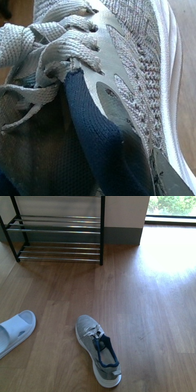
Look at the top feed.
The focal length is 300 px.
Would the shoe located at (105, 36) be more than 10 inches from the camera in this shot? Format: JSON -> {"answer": false}
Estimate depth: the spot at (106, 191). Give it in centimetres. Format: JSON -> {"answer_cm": 6.9}
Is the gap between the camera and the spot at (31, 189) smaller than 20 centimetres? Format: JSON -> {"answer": true}
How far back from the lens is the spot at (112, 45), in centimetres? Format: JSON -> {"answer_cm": 11.8}
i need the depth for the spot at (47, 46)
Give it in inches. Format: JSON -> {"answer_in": 3.9}
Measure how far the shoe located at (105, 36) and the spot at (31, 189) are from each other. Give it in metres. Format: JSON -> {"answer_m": 0.064}
